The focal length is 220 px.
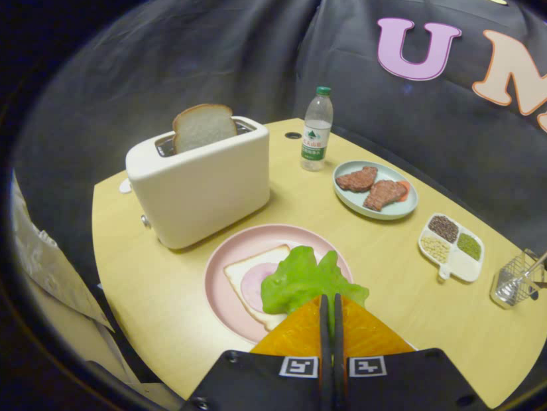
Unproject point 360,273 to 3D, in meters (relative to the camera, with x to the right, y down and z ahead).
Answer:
(0.139, 0.131, 0.323)

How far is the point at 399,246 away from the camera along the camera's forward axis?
35.3 cm

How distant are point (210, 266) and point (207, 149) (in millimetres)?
189

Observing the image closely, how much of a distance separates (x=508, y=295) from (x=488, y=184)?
388 millimetres

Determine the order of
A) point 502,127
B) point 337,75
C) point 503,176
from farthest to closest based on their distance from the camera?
point 337,75 > point 503,176 > point 502,127

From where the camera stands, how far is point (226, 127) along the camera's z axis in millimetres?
323

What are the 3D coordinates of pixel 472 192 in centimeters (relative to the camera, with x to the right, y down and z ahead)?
(58.3, -5.2, 44.8)

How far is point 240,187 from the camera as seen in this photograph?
348 millimetres

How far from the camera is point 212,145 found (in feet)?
0.932

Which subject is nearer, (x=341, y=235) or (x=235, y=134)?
(x=235, y=134)

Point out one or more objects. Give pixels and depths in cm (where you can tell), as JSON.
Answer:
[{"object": "wire holder", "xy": [518, 279]}, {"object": "water bottle", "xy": [317, 130]}, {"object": "blue-green plate", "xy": [399, 210], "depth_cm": 41.4}, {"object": "cream toaster", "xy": [200, 181], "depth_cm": 29.3}, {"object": "pink plate", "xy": [223, 297], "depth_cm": 28.3}, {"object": "leafy greens", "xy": [303, 279]}]

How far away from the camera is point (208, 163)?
11.20 inches

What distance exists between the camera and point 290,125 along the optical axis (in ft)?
2.507

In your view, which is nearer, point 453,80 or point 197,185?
point 197,185

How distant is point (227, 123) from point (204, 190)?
12.5 cm

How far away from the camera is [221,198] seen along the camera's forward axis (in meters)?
0.337

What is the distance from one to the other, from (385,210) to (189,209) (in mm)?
381

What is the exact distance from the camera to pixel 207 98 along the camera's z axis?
71.3 cm
